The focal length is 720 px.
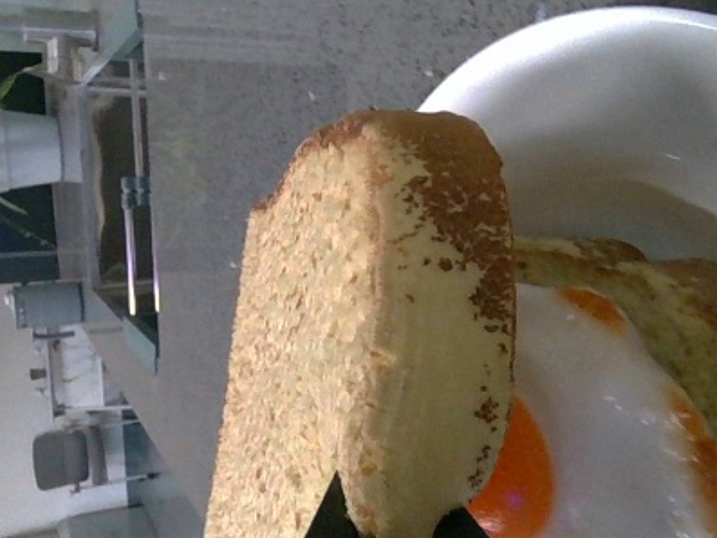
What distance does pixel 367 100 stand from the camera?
0.948 ft

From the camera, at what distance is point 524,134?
0.163m

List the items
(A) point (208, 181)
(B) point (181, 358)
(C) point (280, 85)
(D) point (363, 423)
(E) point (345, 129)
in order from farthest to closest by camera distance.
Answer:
(B) point (181, 358), (A) point (208, 181), (C) point (280, 85), (E) point (345, 129), (D) point (363, 423)

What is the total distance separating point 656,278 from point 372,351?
75mm

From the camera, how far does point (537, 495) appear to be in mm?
144

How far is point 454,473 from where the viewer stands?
8.0 centimetres

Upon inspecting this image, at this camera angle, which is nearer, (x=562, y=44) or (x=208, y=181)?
(x=562, y=44)

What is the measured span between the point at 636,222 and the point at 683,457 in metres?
0.051

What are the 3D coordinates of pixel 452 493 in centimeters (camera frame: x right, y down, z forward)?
(1.0, 2.5, 8.0)

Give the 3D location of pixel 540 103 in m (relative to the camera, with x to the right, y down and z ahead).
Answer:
(0.037, -0.034, 0.154)

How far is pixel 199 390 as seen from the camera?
0.584m

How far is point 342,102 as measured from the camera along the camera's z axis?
311mm

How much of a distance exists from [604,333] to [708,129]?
0.039 meters

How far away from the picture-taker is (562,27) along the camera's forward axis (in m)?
0.136

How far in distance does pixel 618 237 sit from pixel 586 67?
39 millimetres

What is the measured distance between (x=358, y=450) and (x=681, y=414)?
7.1 centimetres

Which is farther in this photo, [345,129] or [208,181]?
[208,181]

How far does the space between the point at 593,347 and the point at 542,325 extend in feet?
0.039

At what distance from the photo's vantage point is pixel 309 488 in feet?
0.349

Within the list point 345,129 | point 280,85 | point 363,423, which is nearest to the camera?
point 363,423

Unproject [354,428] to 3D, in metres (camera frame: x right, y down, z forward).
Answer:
(0.000, 0.018, 0.080)

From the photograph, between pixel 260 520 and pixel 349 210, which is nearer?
pixel 349 210

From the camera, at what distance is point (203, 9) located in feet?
1.651
